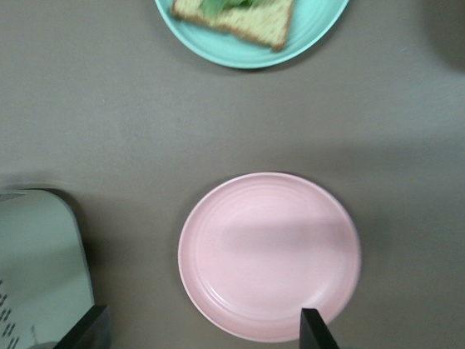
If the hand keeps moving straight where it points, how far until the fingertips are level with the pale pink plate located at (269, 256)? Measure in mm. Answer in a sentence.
The pale pink plate located at (269, 256) lies ahead of the gripper tips, along the gripper axis, by 213mm.
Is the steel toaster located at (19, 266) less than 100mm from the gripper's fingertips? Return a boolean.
false
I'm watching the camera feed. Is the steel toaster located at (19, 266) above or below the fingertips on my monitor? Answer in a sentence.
The steel toaster located at (19, 266) appears above the fingertips in the image.
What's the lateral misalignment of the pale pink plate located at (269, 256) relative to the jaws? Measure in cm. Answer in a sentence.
The side-to-side move that centers the gripper on the pale pink plate located at (269, 256) is 6.0cm right.
